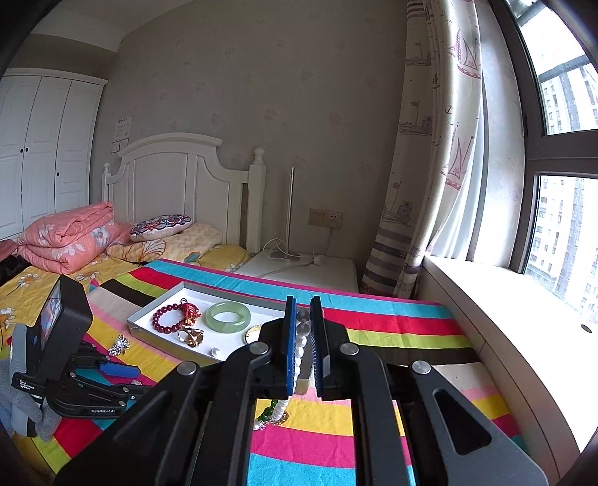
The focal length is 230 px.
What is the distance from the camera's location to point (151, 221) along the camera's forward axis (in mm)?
1075

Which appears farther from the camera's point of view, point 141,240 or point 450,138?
point 141,240

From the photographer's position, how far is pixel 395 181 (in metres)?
0.848

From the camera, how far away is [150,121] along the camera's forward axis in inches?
49.66

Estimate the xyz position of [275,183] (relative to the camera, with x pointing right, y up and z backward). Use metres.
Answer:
(-0.137, 0.345, -1.219)

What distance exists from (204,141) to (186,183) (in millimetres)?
284

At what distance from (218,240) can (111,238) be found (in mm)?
681

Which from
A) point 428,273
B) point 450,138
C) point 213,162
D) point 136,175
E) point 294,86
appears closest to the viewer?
point 450,138

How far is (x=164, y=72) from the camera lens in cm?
114.1

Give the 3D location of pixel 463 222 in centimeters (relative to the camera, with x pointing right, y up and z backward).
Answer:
(53.6, 8.2, -61.9)

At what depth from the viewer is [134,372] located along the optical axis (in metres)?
0.201

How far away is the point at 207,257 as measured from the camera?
3.568 feet

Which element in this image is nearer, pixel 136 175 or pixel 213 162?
pixel 213 162

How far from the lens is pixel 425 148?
2.422 ft

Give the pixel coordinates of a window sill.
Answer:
(505, 299)

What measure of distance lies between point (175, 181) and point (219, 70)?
78.7cm

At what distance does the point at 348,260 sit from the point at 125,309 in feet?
3.507

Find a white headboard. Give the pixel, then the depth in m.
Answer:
[176, 176], 1.272 m

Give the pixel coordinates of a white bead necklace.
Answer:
(300, 350)

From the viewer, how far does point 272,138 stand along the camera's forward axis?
115.9cm
